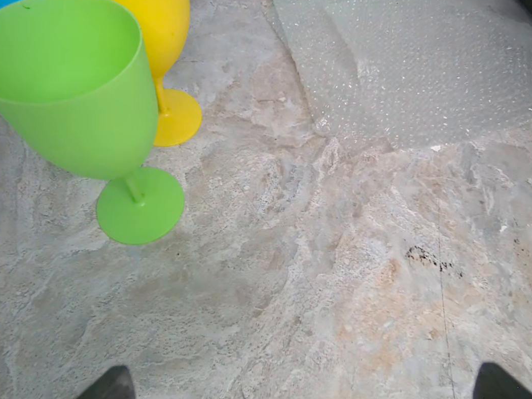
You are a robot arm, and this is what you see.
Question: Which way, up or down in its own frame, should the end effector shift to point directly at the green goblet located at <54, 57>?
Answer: up

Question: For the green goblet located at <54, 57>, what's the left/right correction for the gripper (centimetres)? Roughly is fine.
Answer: left 15 cm

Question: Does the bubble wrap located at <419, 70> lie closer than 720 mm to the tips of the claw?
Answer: yes

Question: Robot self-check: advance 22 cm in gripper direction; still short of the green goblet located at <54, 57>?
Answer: no

